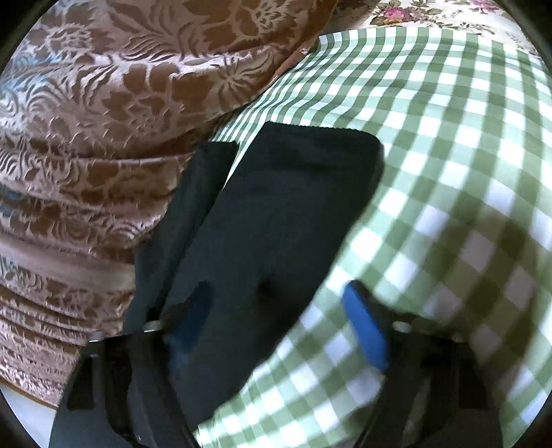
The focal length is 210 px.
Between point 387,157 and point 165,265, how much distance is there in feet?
0.94

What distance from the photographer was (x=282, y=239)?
5.58 inches

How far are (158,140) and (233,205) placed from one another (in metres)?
0.25

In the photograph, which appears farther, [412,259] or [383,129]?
[383,129]

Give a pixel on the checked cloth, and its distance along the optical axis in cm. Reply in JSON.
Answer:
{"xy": [448, 155], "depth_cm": 8.4}

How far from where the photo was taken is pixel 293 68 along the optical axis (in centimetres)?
25.6

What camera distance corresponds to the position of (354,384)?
81 millimetres

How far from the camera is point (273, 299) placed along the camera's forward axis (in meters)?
0.14

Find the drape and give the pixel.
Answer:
(103, 103)

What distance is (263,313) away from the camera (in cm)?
13.7

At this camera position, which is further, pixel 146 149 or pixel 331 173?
pixel 146 149

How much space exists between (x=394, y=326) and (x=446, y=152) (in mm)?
98

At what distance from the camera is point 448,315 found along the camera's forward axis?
66mm

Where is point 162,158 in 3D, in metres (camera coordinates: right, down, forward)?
(-0.222, -0.143, 0.357)

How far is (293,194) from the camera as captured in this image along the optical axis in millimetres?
145

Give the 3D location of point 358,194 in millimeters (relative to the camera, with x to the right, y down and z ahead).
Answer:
(48, -22, 117)

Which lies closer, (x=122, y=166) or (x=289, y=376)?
(x=289, y=376)

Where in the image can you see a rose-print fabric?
[431, 13]

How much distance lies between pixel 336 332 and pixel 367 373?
30 mm

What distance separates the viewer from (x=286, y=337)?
122 millimetres
